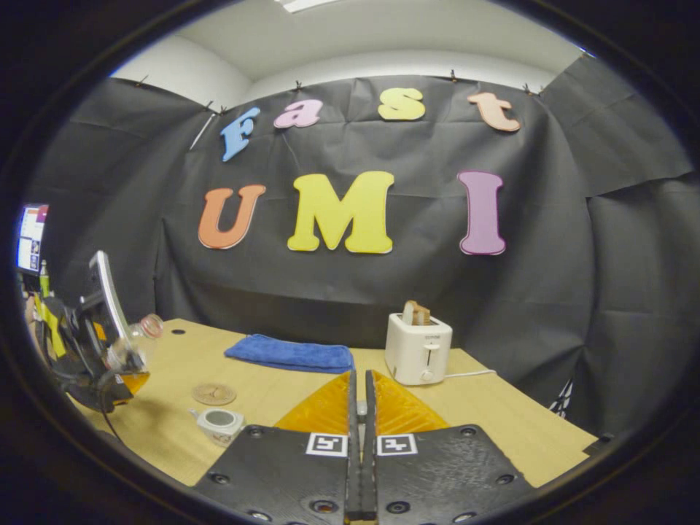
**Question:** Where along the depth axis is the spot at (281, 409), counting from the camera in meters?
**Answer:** 0.344 meters

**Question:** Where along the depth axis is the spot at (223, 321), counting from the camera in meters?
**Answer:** 0.802 meters

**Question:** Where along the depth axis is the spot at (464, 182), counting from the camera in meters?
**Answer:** 0.627 meters

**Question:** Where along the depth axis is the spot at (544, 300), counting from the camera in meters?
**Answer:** 0.517 meters

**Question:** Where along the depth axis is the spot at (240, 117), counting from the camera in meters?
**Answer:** 0.996 meters

